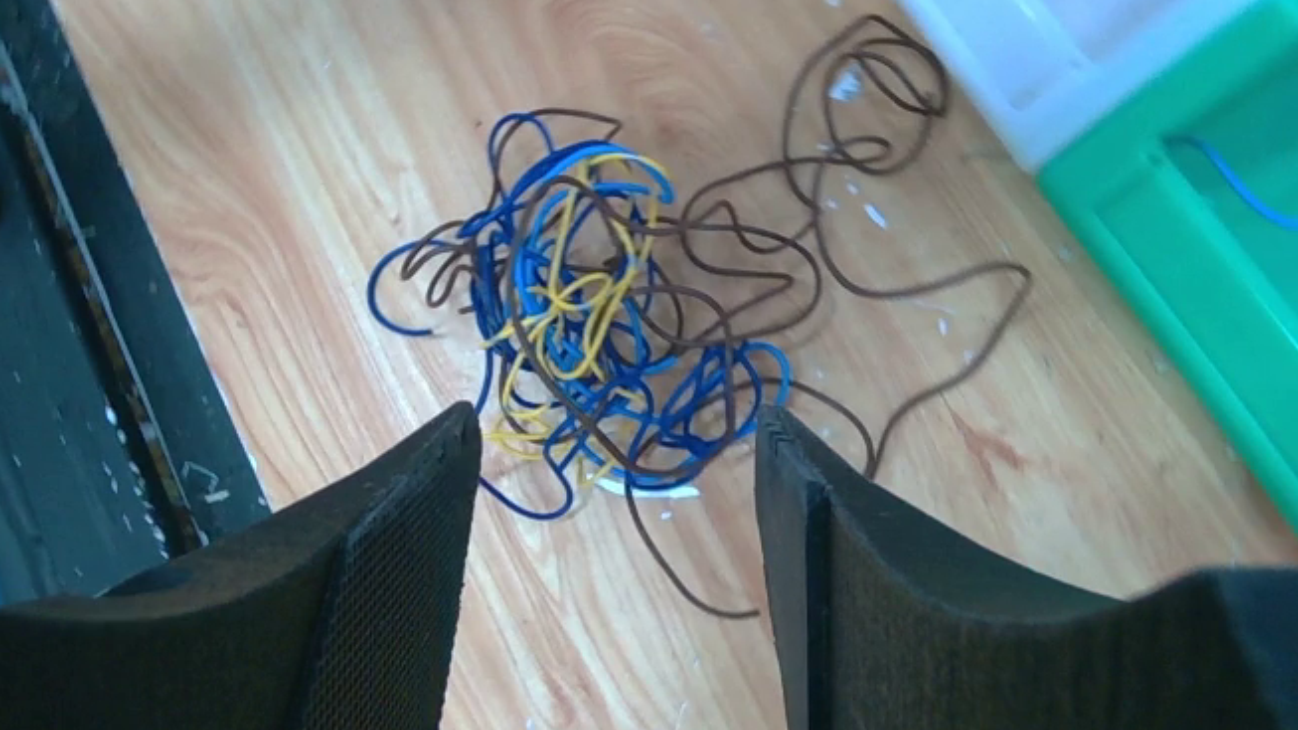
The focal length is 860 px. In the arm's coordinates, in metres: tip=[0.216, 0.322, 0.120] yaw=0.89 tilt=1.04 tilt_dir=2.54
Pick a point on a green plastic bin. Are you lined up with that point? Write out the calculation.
Green plastic bin: at (1193, 341)
Going straight down, the gripper lands at: (685, 440)
Error right in the image ≈ 0.128 m
Error up in the image ≈ 0.023 m
Image right, in the arm's axes = (cos(yaw), sin(yaw)) = (cos(0.89), sin(0.89)) = (0.629, 0.777)
Image up, in the arm's axes = (-sin(yaw), cos(yaw)) = (-0.777, 0.629)
Move = error right × image right + error up × image up = 0.128 × (0.629, 0.777) + 0.023 × (-0.777, 0.629) = (0.063, 0.114) m
New position = tip + move = (0.216, 0.322) + (0.063, 0.114) = (0.279, 0.436) m
Length of the move = √(0.063² + 0.114²) = 0.130 m
Lined up (within 0.02 m)? 0.130 ≥ 0.02, so no
